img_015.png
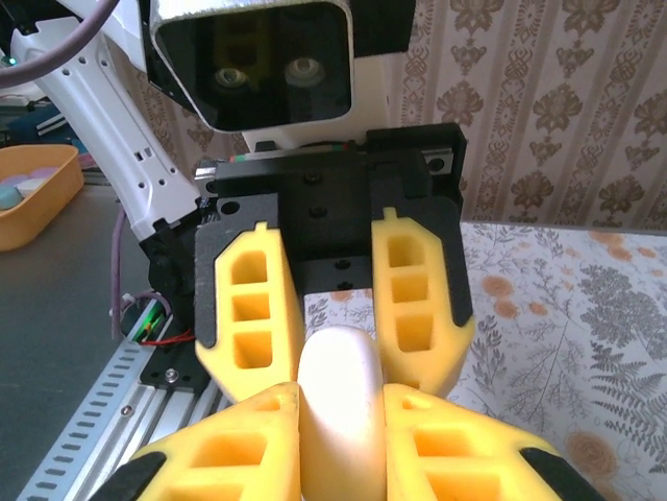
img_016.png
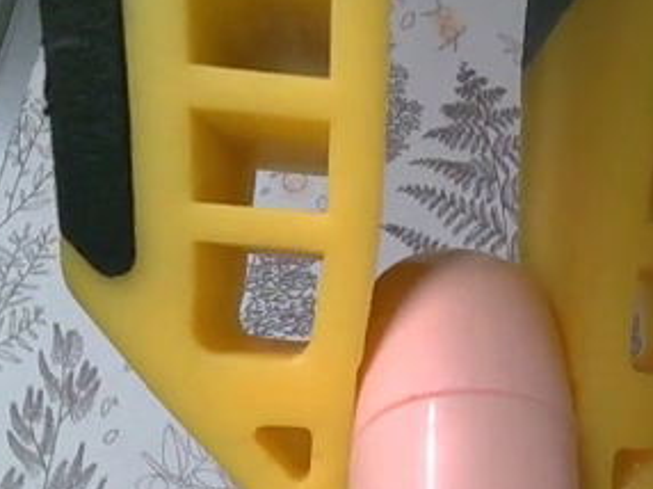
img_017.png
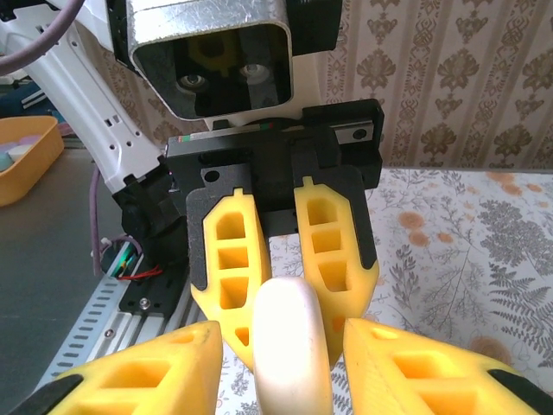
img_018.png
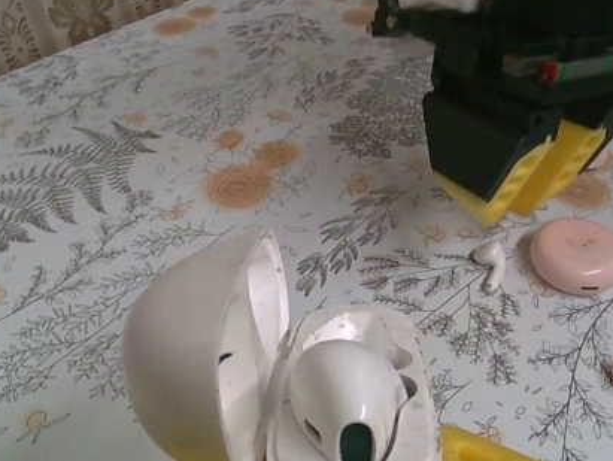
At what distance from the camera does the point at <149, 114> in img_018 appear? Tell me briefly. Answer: I'd say 455 millimeters.
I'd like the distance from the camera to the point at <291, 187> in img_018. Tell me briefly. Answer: Close to 380 millimeters.
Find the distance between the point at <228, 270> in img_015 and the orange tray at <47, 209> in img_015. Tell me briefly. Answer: About 691 millimeters, straight-line.
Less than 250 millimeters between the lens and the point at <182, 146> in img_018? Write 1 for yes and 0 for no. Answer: 0
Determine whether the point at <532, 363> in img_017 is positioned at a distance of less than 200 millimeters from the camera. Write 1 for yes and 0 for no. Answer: 0
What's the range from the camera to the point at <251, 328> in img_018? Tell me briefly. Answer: Roughly 73 millimeters from the viewpoint.
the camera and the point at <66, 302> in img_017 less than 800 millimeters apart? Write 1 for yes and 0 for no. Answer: 1
